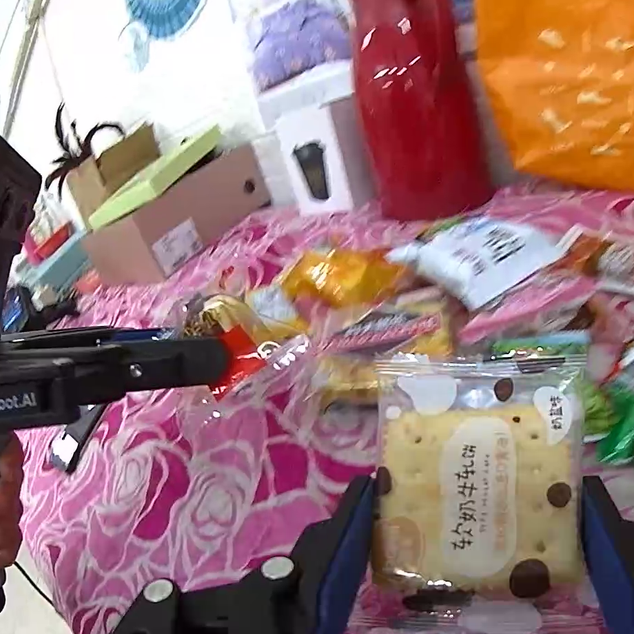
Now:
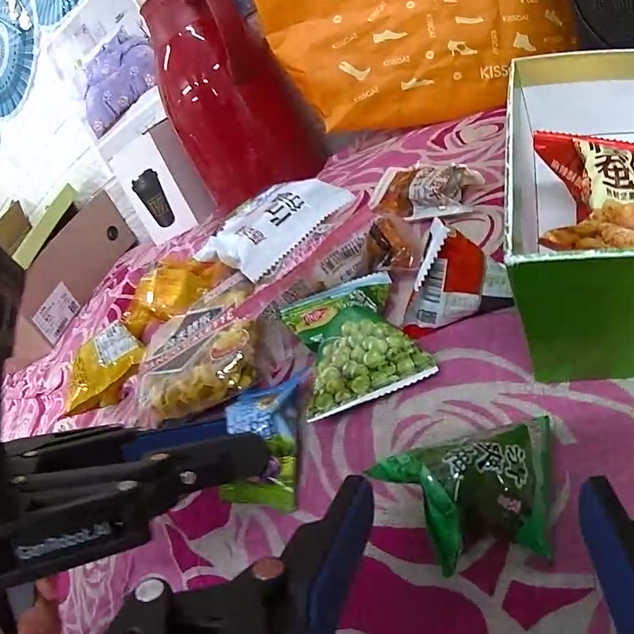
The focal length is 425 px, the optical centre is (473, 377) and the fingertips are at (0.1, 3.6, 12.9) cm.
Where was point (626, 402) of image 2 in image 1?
out of view
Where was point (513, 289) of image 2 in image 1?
out of view
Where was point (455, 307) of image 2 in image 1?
out of view
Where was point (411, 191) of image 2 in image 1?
[603, 262]
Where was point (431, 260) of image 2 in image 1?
out of view
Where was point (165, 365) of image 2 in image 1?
[348, 351]
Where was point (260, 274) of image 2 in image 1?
[481, 304]
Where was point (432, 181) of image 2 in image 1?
[625, 260]
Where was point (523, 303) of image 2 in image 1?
out of view
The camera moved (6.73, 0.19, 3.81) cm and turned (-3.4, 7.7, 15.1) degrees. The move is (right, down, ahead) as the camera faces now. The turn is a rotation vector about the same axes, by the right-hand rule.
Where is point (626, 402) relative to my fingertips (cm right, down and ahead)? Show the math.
Match in image 1: out of view, so can't triangulate
Depth: about 15.4 cm
Right of the camera: about 5.8 cm
Down from the camera: about 0.9 cm
From the fingertips = (right, down, depth) - fingertips = (5.8, 0.9, 15.4) - (0.1, 3.6, 12.9) = (5.7, -2.7, 2.5) cm
Between the fingers? no
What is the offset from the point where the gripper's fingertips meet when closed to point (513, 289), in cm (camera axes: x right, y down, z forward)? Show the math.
Match in image 1: out of view, so can't triangulate
Depth: about 12.5 cm
Right of the camera = (x - centre x) * depth / focal length = (513 - 473) * 12.5 / 425 = 1.2 cm
Down from the camera = (y - centre y) * depth / focal length = (289 - 377) * 12.5 / 425 = -2.6 cm
From the fingertips = (right, down, depth) - fingertips = (1.2, -2.6, 12.5) - (0.1, 3.6, 12.9) = (1.1, -6.2, -0.4) cm
Between the fingers? no
